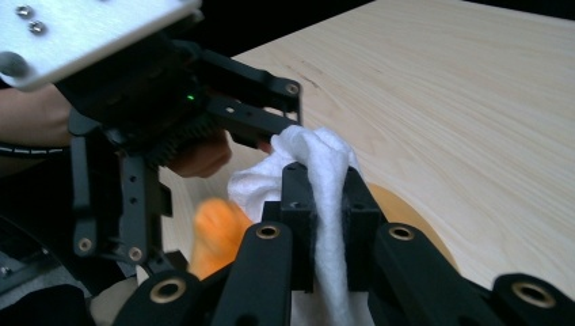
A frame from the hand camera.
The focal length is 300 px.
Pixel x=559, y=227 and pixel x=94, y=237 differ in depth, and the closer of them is pixel x=94, y=237.
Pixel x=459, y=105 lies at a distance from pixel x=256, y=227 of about 322 mm.
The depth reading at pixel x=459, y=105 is 316 mm.
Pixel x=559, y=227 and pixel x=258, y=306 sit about 250 mm from each other.
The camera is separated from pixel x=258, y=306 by 48 mm.
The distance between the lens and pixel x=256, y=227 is 70 mm.
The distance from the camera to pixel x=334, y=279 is 75 mm.
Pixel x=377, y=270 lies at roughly 68 mm from the camera.
